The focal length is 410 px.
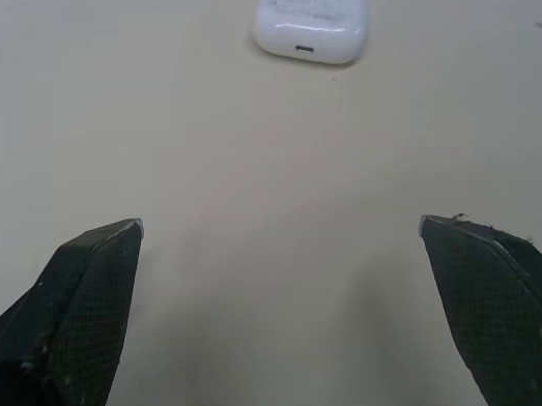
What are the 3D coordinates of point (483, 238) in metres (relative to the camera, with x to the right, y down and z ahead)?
(0.039, 0.007, 0.076)

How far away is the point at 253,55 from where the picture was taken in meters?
0.174

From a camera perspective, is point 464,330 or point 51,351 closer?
point 51,351

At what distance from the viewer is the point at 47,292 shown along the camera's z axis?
63 mm

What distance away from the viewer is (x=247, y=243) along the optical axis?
120 mm

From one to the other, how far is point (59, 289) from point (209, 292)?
2.01 inches

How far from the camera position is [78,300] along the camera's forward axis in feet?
0.209

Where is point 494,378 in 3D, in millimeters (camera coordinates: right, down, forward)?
(39, 31, 74)

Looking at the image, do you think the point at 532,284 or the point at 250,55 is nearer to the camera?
the point at 532,284

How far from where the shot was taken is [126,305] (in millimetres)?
86

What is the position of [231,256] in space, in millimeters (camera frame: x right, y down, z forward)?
(-11, 15, 117)

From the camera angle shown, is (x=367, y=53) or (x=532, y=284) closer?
(x=532, y=284)

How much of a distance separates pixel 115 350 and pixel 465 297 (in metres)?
0.070

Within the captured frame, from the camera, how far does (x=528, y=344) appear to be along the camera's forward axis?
2.61 inches

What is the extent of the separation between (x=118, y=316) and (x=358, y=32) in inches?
5.58

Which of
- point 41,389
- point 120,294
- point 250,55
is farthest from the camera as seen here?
point 250,55

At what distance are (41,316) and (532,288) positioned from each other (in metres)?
0.076

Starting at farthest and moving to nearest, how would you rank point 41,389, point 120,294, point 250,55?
1. point 250,55
2. point 120,294
3. point 41,389

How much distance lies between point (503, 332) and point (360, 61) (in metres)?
0.133

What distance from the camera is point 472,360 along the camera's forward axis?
0.081m

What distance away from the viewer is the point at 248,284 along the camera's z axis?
4.50 inches

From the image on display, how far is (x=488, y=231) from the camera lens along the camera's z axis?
0.080 meters

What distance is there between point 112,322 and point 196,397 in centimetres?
3.3
